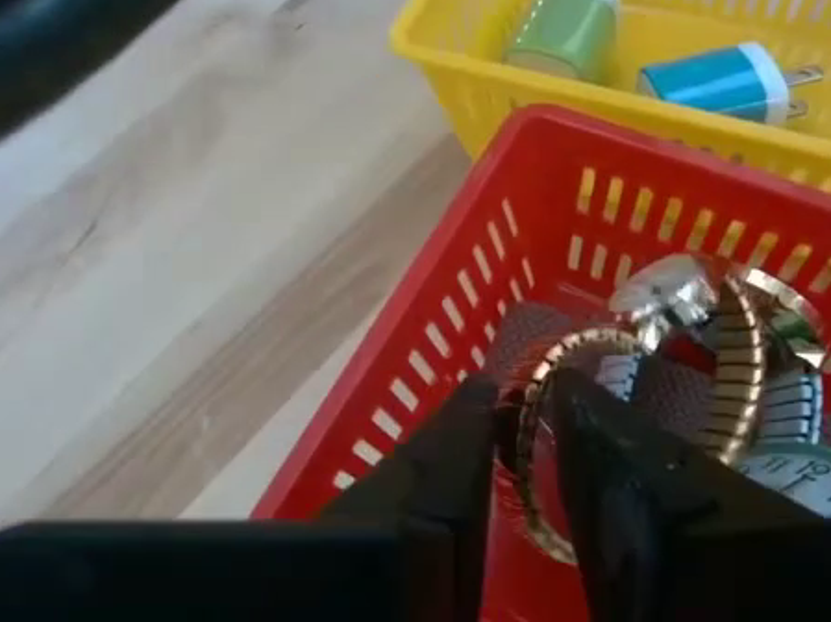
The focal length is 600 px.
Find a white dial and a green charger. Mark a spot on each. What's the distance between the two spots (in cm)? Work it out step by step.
White dial: at (811, 484), depth ≈ 10.0 cm
Green charger: at (561, 32), depth ≈ 18.3 cm
Gap across the image ≈ 11.6 cm
Depth gap = 18.3 - 10.0 = 8.3 cm
Distance = sqrt(gap across the image^2 + depth gap^2) = sqrt(11.6^2 + 8.3^2) = 14.3 cm
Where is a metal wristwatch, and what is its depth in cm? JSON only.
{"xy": [735, 367], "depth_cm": 11.6}
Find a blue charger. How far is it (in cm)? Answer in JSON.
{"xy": [719, 82], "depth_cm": 16.7}
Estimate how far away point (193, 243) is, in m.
0.200
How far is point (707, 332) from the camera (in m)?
0.121
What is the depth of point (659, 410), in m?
0.124
